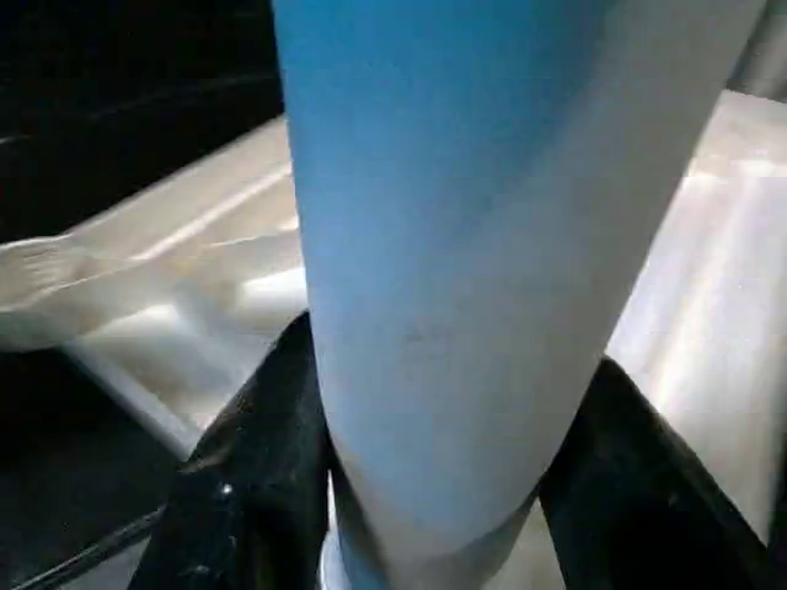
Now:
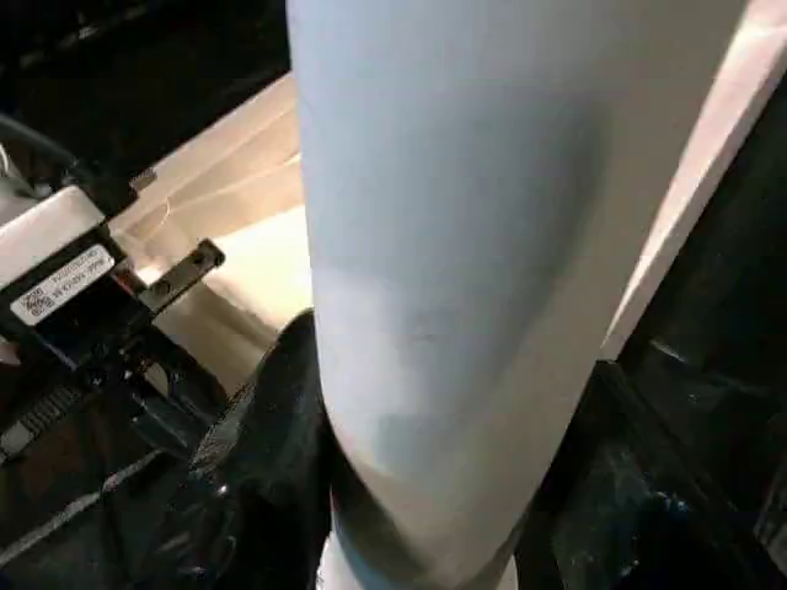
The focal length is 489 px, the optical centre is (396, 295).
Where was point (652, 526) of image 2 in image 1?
on the gripper
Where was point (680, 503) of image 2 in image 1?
on the gripper
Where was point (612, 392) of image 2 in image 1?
on the gripper
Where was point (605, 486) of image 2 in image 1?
on the gripper
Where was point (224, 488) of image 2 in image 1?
on the gripper
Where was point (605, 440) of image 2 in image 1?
on the gripper
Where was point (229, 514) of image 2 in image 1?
on the gripper
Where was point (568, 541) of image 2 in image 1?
on the gripper
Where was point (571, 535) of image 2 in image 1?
on the gripper
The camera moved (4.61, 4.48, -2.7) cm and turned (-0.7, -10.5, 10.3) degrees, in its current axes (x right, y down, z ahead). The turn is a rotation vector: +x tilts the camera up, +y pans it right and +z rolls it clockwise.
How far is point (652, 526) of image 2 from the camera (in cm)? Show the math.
Same point in image 1: it moves with the camera, so can't triangulate
Estimated depth ≈ 6.0 cm
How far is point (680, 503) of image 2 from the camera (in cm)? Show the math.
Same point in image 1: it moves with the camera, so can't triangulate
Estimated depth ≈ 5.8 cm
